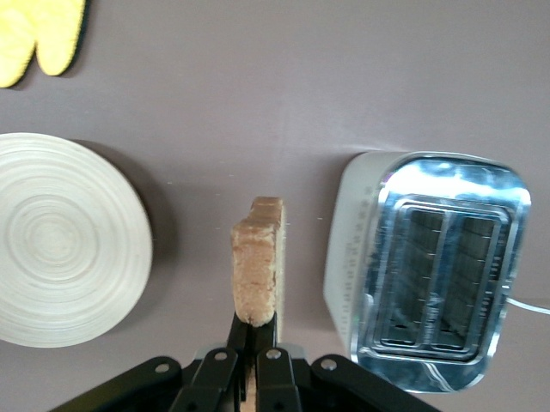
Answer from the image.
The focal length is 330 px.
Compute the depth of the spot at pixel (230, 372) in camera coordinates.
a) 0.07 m b) 0.11 m c) 0.16 m d) 0.05 m
b

What is the direct line distance between the spot at pixel (318, 276) and the spot at pixel (144, 214)?
a) 0.41 m b) 0.27 m
b

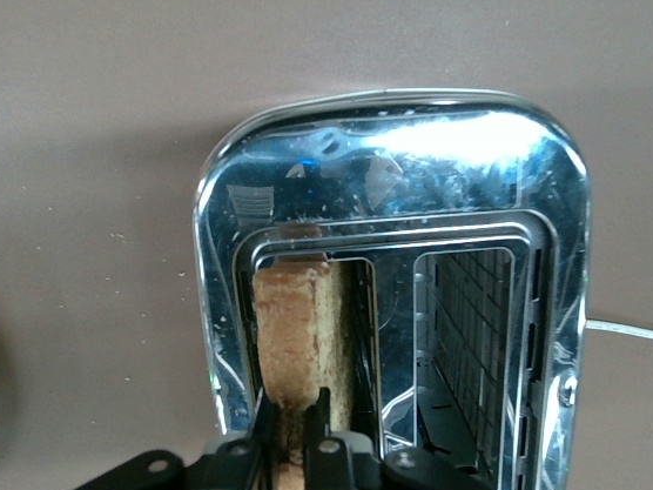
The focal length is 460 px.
Compute the depth of the spot at pixel (435, 261) in camera coordinates.
a) 0.55 m b) 0.15 m c) 1.07 m d) 0.28 m
d

What is the direct line distance between the spot at pixel (106, 42) and the spot at pixel (507, 317)?
a) 0.31 m b) 1.46 m c) 0.67 m
a

